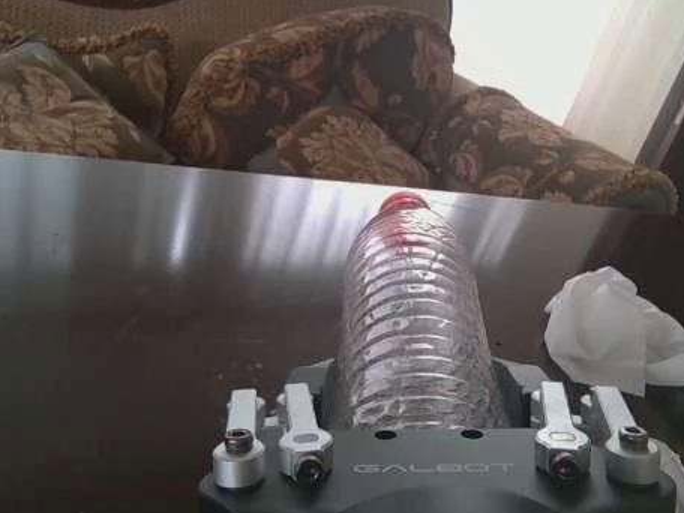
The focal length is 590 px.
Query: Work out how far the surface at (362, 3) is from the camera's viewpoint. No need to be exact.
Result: 5 ft
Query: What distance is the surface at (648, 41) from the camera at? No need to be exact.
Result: 7 ft
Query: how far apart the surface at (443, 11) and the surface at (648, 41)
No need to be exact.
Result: 3 ft
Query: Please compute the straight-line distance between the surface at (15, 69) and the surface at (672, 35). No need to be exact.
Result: 7 ft
